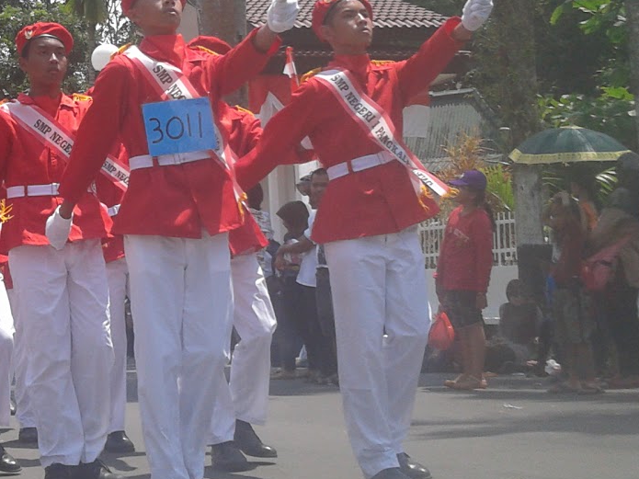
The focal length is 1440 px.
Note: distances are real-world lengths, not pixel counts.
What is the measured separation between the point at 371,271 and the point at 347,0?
55.3 inches

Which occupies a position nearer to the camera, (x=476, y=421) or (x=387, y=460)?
(x=387, y=460)

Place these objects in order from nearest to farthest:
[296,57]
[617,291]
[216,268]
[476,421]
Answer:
[216,268], [476,421], [617,291], [296,57]

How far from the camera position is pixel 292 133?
705cm

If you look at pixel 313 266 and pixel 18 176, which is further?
pixel 313 266

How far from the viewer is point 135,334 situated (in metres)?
6.07

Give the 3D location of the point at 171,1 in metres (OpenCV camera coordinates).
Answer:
(-0.68, -1.10, 6.57)

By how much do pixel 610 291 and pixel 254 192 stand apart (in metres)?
3.21

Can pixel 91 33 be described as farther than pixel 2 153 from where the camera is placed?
Yes

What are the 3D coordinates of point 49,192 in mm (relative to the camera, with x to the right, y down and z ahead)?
(-1516, -261, 8003)

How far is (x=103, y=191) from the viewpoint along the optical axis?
8082mm

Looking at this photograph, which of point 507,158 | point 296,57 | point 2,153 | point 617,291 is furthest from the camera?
point 296,57

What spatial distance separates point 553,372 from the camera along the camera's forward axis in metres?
12.4

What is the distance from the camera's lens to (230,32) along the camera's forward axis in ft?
54.4

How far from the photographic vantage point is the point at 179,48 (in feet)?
22.0

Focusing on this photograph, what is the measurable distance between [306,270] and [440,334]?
4.75ft

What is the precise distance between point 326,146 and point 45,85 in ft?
5.87

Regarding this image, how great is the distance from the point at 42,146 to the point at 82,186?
1650mm

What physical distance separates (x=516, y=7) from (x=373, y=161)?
898cm

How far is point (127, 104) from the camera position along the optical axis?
652 centimetres

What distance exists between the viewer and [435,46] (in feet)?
23.3

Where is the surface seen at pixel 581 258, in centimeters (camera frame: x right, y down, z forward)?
(216, 15, 1233)

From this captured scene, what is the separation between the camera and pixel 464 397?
1191 centimetres
